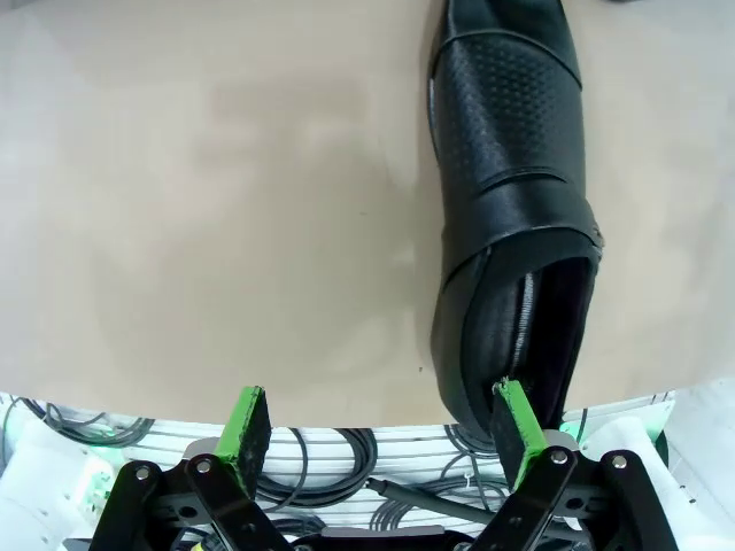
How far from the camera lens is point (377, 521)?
21.33 inches

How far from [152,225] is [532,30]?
233mm

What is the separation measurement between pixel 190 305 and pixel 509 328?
0.609 ft

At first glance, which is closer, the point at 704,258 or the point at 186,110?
the point at 186,110

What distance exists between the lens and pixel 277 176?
219 millimetres

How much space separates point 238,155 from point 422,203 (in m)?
0.106

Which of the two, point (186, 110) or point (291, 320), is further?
point (291, 320)

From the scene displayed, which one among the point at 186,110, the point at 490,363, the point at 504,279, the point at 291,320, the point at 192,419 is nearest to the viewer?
the point at 504,279

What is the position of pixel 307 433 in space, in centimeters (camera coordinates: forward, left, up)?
(46.4, 7.0, -18.0)

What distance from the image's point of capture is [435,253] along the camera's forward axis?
243 millimetres

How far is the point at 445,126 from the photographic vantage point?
18.4cm

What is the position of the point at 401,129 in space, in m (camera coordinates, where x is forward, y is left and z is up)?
(0.215, -0.019, 0.082)

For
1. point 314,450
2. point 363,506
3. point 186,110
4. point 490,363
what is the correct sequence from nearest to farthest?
point 490,363
point 186,110
point 314,450
point 363,506

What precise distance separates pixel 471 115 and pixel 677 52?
198 mm

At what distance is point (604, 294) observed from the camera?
0.872ft

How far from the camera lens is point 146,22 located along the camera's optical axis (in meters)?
0.176

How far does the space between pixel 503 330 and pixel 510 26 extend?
144mm

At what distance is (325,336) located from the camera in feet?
0.848

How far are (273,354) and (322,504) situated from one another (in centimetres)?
34.7

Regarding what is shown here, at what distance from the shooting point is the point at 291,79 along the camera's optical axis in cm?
20.0

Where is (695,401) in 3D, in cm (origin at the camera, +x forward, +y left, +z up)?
(131.4, -140.1, -51.4)

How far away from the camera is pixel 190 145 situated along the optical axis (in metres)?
0.207

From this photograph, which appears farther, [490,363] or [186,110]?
[186,110]
